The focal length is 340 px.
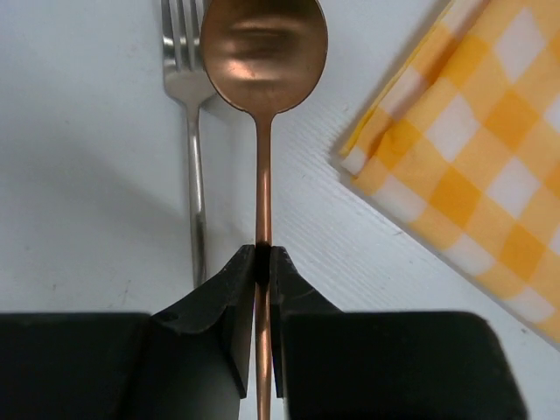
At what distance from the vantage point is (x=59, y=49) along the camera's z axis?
0.16 m

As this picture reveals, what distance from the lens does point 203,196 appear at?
17.3cm

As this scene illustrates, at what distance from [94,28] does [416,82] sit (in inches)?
6.15

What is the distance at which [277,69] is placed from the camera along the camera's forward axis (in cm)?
12.8

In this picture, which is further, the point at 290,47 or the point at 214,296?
the point at 290,47

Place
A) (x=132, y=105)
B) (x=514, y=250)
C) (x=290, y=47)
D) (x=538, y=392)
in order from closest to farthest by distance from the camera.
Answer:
(x=290, y=47), (x=132, y=105), (x=514, y=250), (x=538, y=392)

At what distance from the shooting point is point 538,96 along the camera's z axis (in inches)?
7.01

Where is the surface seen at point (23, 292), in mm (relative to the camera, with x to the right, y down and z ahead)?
(-130, 39, 170)

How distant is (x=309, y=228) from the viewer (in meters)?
0.18

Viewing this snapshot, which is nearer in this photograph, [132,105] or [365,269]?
[132,105]

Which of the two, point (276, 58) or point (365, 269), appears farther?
point (365, 269)

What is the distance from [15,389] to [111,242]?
0.511 ft

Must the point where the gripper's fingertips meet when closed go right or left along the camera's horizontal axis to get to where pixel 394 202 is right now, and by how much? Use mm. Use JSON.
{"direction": "right", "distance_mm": 63}

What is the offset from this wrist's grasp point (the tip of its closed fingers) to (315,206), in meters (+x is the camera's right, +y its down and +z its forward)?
(0.024, -0.021, 0.034)

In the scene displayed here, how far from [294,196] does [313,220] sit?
1.7 cm

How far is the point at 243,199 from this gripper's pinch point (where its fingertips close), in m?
0.04

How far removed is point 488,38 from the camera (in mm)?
163

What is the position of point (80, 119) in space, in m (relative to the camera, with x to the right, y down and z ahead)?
(-0.096, -0.045, 0.162)

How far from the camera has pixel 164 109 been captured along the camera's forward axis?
166mm

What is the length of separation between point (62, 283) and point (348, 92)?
0.17 m

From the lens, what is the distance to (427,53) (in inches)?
6.68

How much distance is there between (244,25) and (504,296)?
19.4cm

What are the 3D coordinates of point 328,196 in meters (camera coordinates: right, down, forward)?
(0.025, -0.010, 0.183)

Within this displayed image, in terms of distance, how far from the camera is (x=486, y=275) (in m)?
0.19

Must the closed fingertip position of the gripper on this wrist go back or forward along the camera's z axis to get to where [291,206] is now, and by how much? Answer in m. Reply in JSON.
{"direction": "forward", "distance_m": 0.032}

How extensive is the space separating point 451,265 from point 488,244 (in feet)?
0.08

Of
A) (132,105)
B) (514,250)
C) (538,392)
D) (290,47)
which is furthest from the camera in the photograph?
(538,392)
